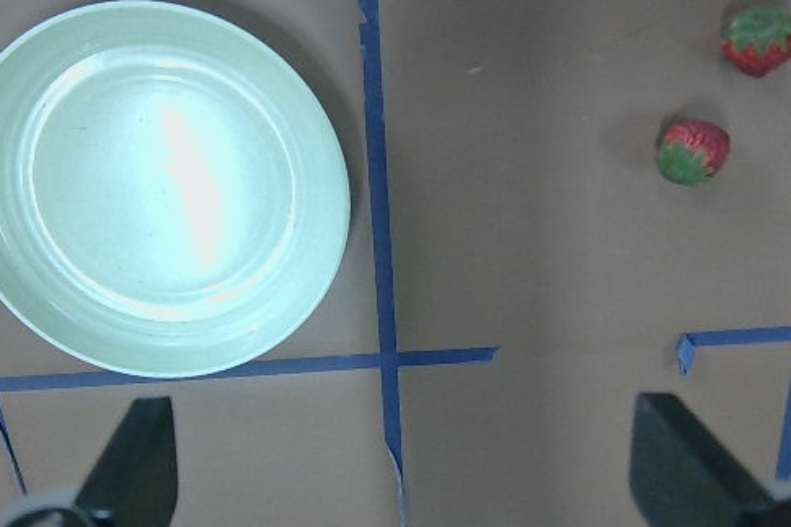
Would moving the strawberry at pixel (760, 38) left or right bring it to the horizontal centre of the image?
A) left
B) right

A

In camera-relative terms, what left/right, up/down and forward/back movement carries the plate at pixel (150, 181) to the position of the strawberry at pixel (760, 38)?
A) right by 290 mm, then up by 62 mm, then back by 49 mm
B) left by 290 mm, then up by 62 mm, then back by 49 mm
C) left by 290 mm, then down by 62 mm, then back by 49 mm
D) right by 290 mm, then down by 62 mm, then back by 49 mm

A

